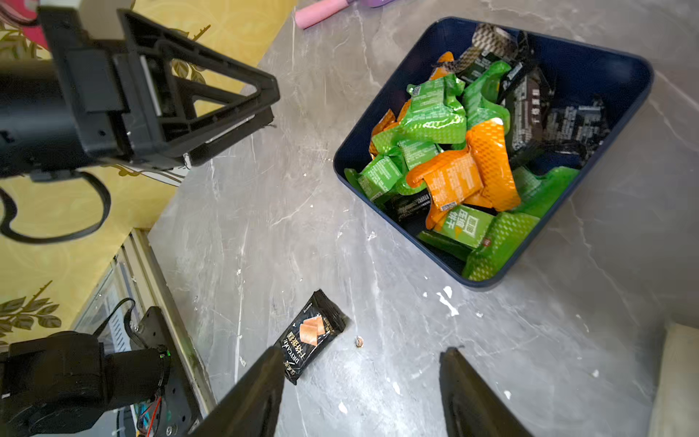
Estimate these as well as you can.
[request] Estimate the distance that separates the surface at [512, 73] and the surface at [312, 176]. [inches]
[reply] About 9.6 in apart.
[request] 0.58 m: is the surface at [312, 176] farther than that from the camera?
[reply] no
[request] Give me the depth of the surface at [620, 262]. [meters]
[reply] Around 0.184 m.
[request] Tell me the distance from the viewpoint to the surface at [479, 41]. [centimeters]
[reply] Roughly 21.4 cm.
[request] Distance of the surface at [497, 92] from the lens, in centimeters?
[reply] Roughly 22.4 cm from the viewpoint.
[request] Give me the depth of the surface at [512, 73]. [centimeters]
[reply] It's about 21.3 cm away.
